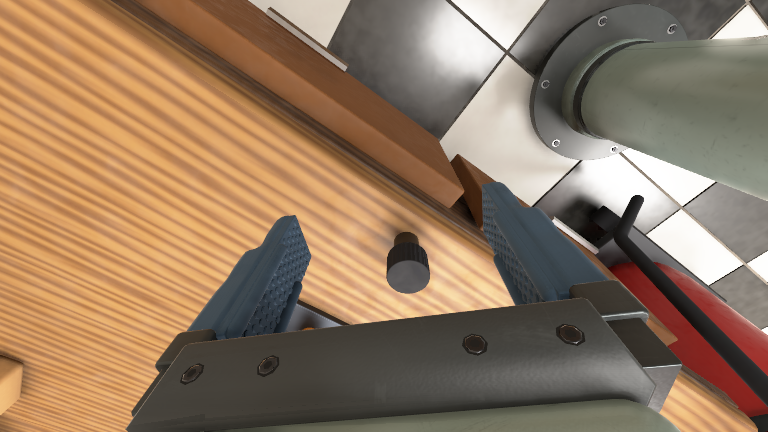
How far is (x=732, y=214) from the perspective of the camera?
1211 mm

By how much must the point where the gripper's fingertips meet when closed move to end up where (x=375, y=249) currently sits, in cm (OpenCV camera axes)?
(-1.6, 4.5, 26.9)

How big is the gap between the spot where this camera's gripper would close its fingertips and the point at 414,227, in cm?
25.2

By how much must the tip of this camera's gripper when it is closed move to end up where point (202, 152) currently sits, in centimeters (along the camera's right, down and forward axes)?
(-22.9, -8.3, 20.8)

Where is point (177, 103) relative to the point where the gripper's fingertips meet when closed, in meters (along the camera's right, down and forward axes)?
(-0.241, -0.133, 0.181)

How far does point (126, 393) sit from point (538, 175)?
1.399 m

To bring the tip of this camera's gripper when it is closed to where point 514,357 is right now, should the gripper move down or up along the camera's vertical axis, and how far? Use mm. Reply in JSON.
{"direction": "down", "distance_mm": 22}

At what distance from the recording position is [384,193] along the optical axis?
38.3 cm

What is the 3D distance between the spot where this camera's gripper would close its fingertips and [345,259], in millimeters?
293

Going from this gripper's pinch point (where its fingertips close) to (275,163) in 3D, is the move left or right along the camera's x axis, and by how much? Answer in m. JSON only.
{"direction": "left", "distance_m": 0.140}

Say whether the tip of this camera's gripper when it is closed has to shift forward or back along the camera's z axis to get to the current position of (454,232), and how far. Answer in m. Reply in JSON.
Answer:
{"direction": "forward", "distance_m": 0.262}

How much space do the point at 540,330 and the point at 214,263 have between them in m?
0.488

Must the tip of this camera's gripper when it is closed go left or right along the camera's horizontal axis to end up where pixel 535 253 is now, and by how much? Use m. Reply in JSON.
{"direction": "right", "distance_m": 0.044}

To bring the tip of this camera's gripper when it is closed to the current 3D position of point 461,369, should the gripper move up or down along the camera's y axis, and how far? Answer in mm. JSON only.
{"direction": "down", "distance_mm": 24}

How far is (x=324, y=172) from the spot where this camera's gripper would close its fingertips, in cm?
23.6

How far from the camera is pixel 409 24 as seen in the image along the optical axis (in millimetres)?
935

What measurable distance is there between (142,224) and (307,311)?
0.270 meters

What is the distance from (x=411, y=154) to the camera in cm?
53.8

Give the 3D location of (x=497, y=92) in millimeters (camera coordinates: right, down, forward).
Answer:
(399, -434, 1021)

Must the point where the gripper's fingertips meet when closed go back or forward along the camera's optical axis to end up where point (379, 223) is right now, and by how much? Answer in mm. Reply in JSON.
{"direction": "forward", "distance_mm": 248}
